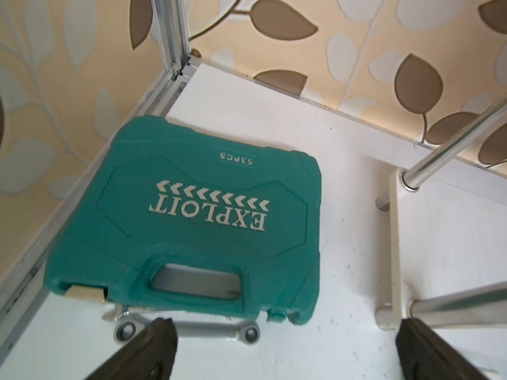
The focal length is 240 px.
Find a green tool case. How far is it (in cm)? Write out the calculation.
Pixel: (191, 199)
Edge pixels: (81, 200), (318, 242)
Apparent size = sqrt((318 - 81)**2 + (242 - 200)**2) = 241 px
True size ~ 23.4 cm
Depth = focal length * true size / apparent size = 240 * 23.4 / 241 = 23.3 cm
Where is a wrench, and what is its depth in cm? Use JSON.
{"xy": [243, 331], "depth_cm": 24.9}
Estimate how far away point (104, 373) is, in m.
0.066
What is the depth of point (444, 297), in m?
0.214
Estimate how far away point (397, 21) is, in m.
0.344
